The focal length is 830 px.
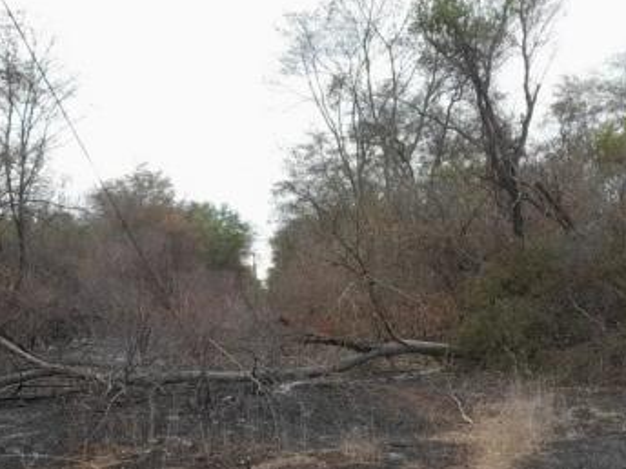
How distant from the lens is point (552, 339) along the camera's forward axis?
11.3 meters

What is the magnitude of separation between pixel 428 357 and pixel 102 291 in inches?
283

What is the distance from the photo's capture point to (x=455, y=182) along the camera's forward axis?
696 inches

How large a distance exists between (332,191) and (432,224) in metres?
14.7

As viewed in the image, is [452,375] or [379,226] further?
[379,226]

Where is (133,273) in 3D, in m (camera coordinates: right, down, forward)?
(-4.50, 0.98, 20.86)

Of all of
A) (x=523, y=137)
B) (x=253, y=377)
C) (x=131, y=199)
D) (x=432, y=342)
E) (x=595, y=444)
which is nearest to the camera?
(x=595, y=444)

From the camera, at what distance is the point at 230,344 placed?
396 inches

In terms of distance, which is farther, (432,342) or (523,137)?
(523,137)

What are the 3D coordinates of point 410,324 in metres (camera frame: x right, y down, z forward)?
(1.59, 1.47, 13.66)

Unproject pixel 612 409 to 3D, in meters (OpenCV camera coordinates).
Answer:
(3.05, 1.79, 8.54)

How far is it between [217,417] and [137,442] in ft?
3.63

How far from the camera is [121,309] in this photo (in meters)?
13.3

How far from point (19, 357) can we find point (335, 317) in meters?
7.12

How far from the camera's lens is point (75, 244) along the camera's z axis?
2835 centimetres

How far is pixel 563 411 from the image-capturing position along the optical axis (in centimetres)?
835

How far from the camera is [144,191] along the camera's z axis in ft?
140

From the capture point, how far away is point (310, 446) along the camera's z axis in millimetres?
7213

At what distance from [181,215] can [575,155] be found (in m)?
28.9

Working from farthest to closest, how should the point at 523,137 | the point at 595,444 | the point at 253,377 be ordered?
1. the point at 523,137
2. the point at 253,377
3. the point at 595,444

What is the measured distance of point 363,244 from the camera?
16.1 metres

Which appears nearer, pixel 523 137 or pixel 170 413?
pixel 170 413

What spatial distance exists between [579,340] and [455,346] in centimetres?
169
